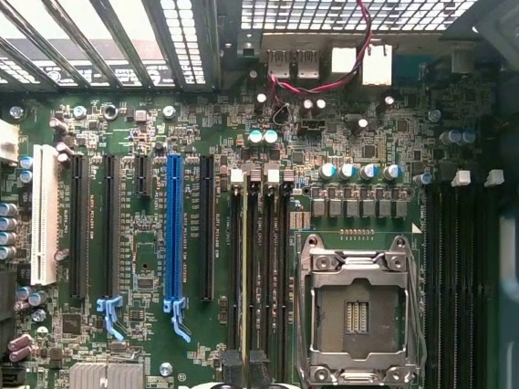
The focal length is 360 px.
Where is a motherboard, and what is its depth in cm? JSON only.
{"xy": [183, 230], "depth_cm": 23.1}
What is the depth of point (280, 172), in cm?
22.9
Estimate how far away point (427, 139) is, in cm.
23.1
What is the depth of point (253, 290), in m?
0.23
